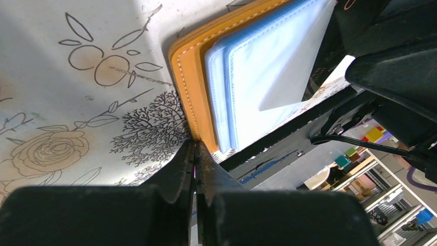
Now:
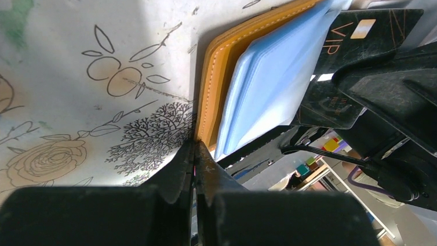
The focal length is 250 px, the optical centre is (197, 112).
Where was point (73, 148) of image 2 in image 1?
[73, 139]
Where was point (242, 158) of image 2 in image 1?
[266, 149]
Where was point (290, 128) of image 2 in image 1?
[318, 116]
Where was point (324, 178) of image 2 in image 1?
[371, 171]
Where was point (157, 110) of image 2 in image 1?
[155, 99]
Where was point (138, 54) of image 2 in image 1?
[120, 41]
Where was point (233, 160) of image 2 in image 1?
[255, 151]
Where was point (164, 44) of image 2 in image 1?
[146, 29]
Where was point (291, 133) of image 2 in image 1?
[320, 122]
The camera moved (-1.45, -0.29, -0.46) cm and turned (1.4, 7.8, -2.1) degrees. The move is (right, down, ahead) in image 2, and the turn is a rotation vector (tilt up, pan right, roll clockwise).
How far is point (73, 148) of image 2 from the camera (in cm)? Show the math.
In image 1: (73, 139)
Lens distortion: small
Corrected for the turn = (73, 139) rotated by (-1.4, -7.8, 2.1) degrees = (26, 142)
Parallax in x = 26 - 73 = -47 px
Pixels from centre = 26 - 197 = -171 px
Depth = (focal length · move right - pixels from centre · move ahead) / parallax = (250 · (-1.45) - (-171) · (-0.46)) / (-47) = (-362.5 - 78.66) / (-47) = -441.16 / (-47) = 9.4 cm
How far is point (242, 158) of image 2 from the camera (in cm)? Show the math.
In image 1: (266, 149)
Lens distortion: small
Corrected for the turn = (266, 149) rotated by (-1.4, -7.8, 2.1) degrees = (229, 156)
Parallax in x = 229 - 242 = -13 px
Pixels from centre = 229 - 197 = 32 px
Depth = (focal length · move right - pixels from centre · move ahead) / parallax = (250 · (-1.45) - 32 · (-0.46)) / (-13) = (-362.5 - (-14.72)) / (-13) = -347.78 / (-13) = 26.8 cm
